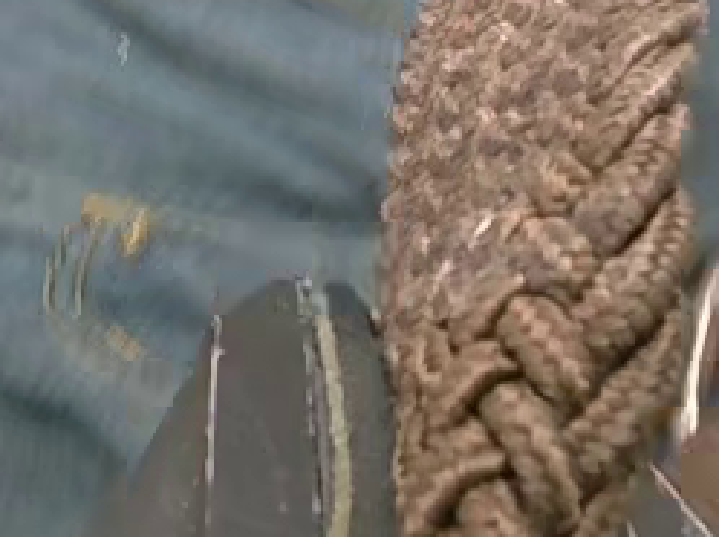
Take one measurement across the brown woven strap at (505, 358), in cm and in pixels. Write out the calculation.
Real size ≈ 1.7 cm
Edges: (389, 350), (680, 372)
Apparent size = √((680 - 389)² + (372 - 350)²) = 292 px
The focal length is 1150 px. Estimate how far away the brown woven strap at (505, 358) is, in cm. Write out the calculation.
Distance = focal length · real size / apparent size = 1150 · 1.7 / 292 = 6.7 cm
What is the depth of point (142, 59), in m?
0.28
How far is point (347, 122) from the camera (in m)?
0.26
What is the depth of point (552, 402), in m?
0.06
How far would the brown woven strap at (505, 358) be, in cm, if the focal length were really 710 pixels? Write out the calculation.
Distance = focal length · real size / apparent size = 710 · 1.7 / 292 = 4.1 cm
